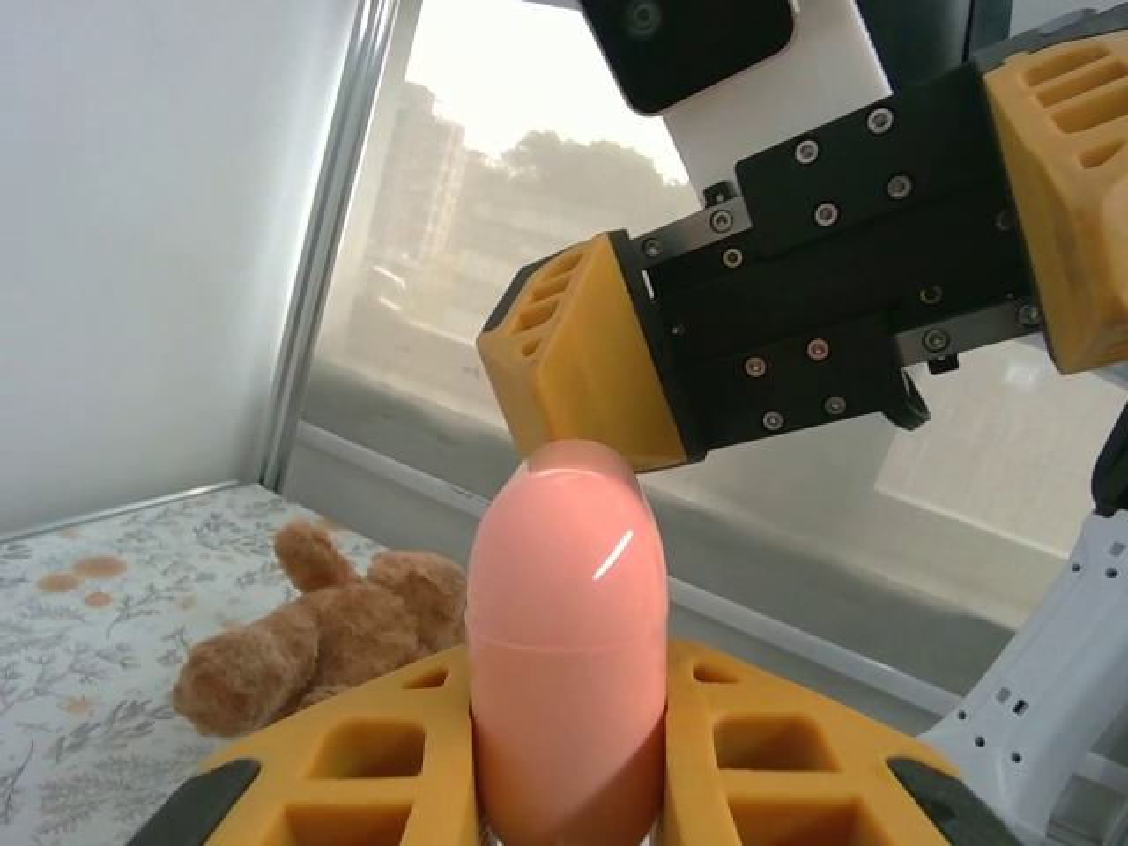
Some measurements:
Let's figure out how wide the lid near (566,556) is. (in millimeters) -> Looks like 18 mm.
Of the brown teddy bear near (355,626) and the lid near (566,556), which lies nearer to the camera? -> The lid is closer.
